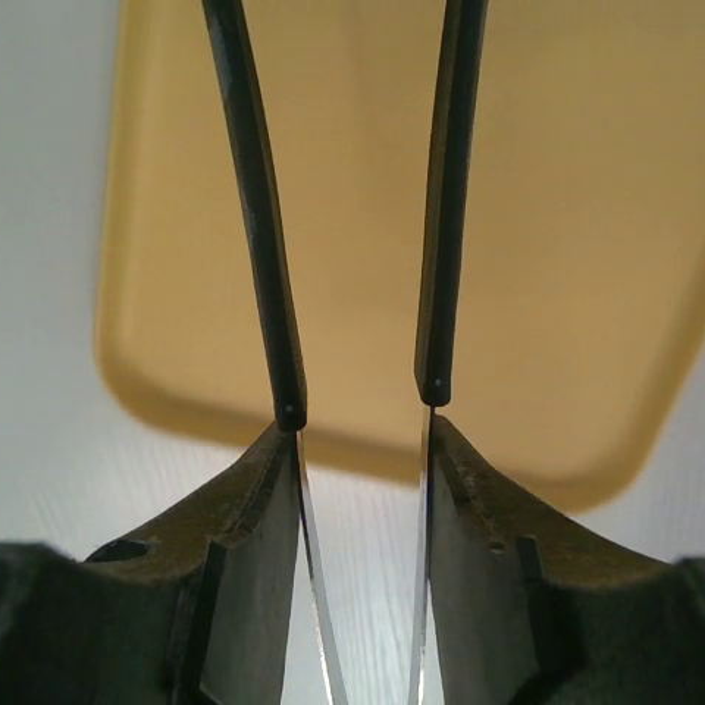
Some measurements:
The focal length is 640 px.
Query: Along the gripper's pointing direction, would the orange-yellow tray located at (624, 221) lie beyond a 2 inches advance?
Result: Yes.
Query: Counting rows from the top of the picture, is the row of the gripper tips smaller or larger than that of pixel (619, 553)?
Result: Smaller.
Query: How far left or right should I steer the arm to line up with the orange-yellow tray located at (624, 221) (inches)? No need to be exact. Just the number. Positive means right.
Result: 4
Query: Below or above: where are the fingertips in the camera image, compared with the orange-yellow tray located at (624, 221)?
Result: Below.
